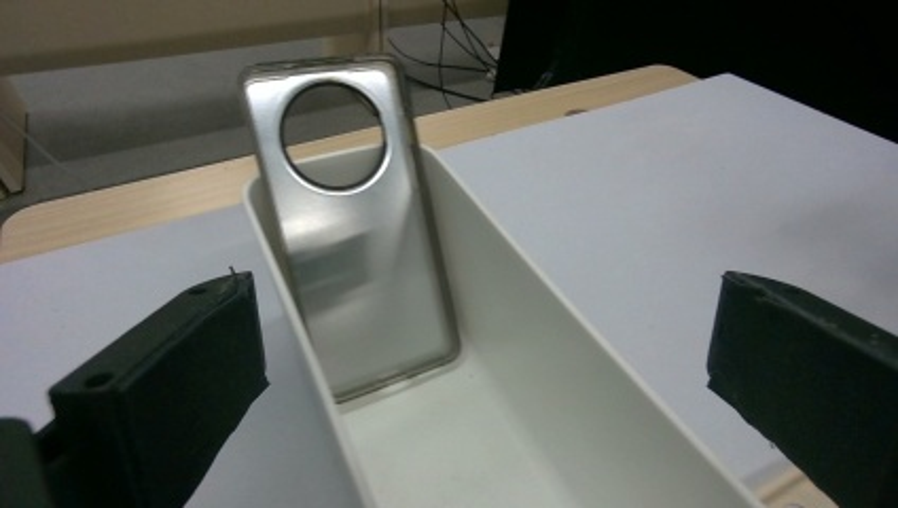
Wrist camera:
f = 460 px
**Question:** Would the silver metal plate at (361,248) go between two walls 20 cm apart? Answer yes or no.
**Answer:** Yes

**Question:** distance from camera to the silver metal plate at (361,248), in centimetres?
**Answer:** 23.4 cm

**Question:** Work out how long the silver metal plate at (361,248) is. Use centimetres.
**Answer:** 16.5 cm

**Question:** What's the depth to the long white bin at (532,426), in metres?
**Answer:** 0.222 m

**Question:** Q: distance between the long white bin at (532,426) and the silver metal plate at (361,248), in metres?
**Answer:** 0.122 m

